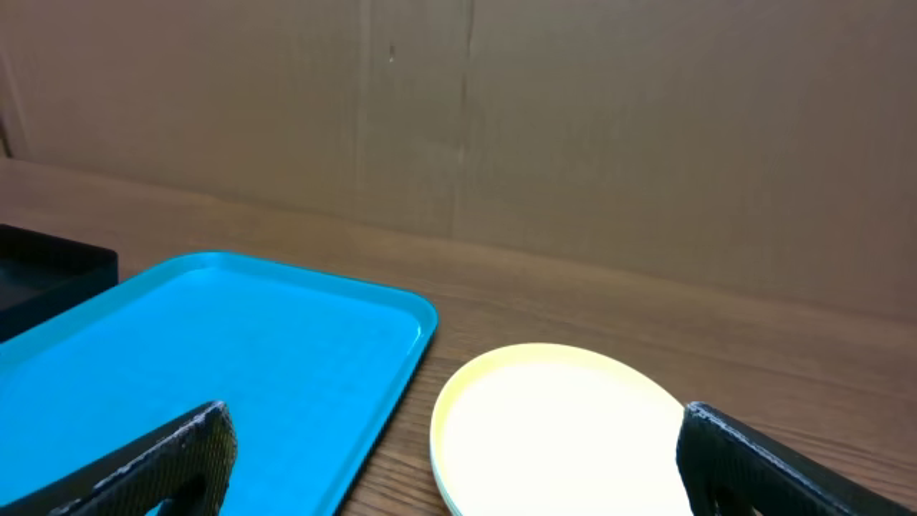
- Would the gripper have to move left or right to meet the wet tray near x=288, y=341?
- Left
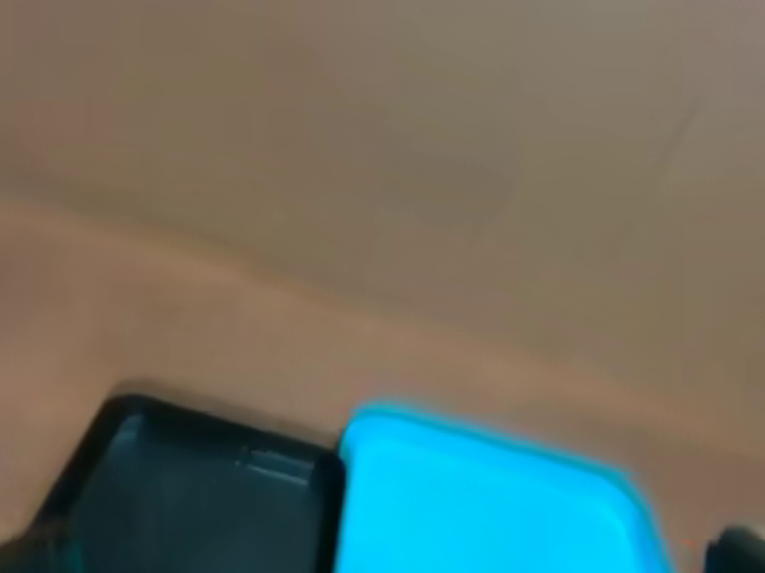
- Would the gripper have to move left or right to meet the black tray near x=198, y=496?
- Left
